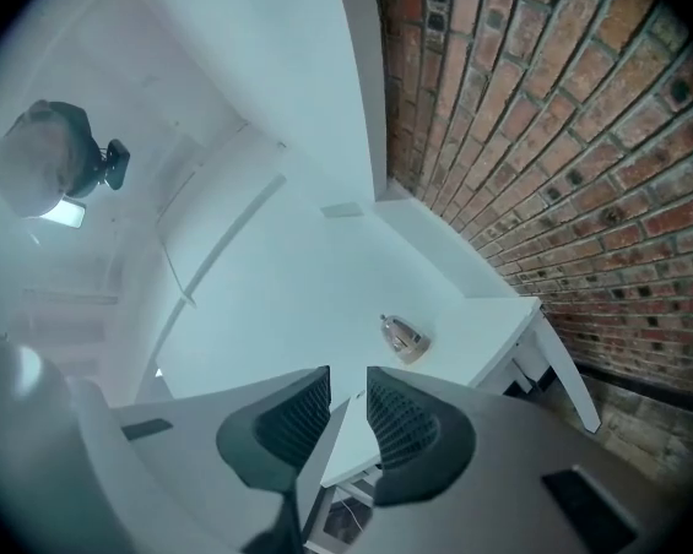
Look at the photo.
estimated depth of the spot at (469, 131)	35.2cm
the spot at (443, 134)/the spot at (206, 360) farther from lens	The spot at (206, 360)
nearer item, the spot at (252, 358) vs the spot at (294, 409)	The spot at (294, 409)
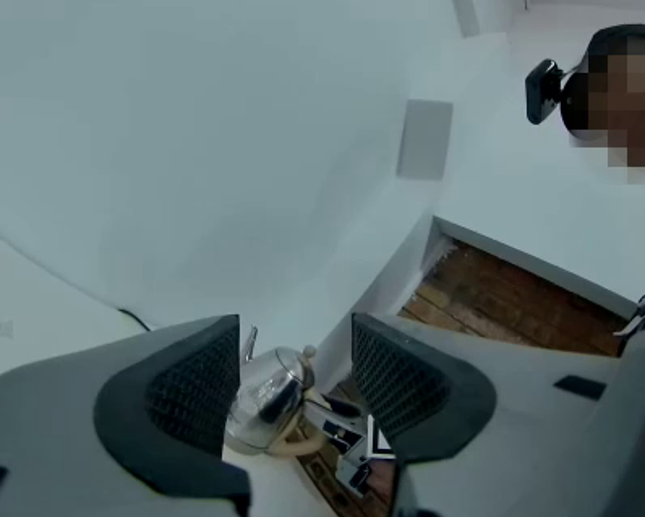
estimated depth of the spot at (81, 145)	24.2cm
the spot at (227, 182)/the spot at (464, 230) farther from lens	The spot at (464, 230)
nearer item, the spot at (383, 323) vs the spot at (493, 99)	The spot at (383, 323)
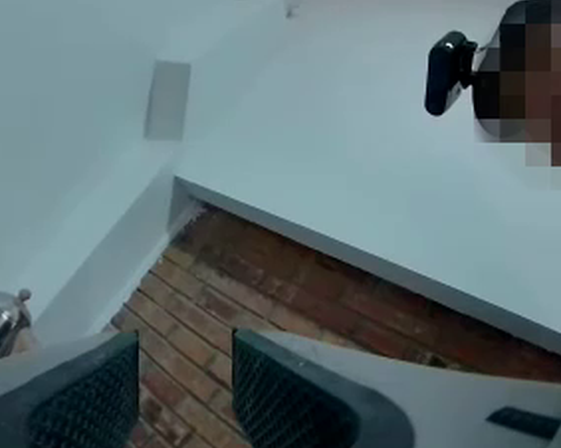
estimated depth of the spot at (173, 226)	82.4cm
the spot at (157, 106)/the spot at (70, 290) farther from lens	The spot at (157, 106)
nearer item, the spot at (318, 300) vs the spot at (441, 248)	The spot at (441, 248)
